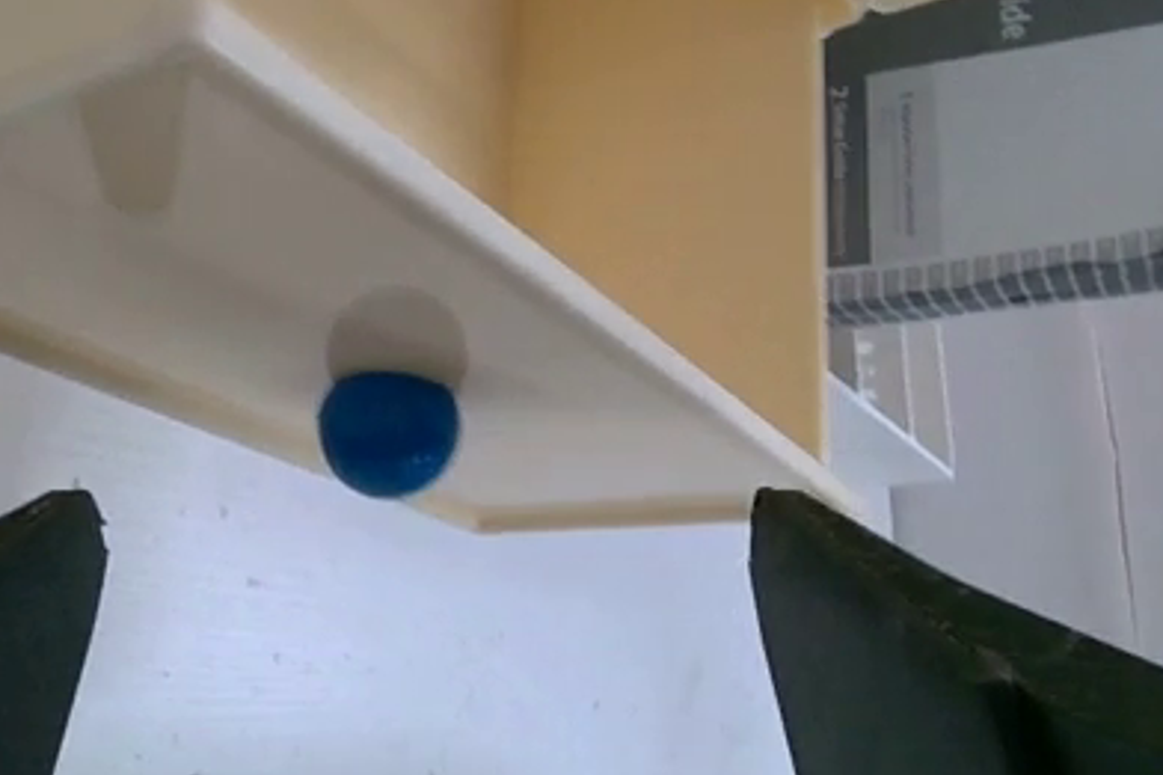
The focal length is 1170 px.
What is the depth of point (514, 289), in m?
0.116
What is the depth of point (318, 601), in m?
0.309
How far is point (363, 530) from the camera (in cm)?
32.9
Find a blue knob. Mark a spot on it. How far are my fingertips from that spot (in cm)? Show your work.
Where the fingertips would meet: at (416, 514), depth ≈ 14.9 cm
Blue knob: at (390, 423), depth ≈ 14.8 cm
Ahead = object depth - fingertip depth = 14.8 - 14.9 = -0.1 cm
Right of the fingertips ≈ -0.3 cm
Down from the fingertips ≈ -1.2 cm
Distance = sqrt(ahead^2 + right^2 + down^2) = sqrt((-0.1)^2 + (-0.3)^2 + (-1.2)^2) = 1.2 cm
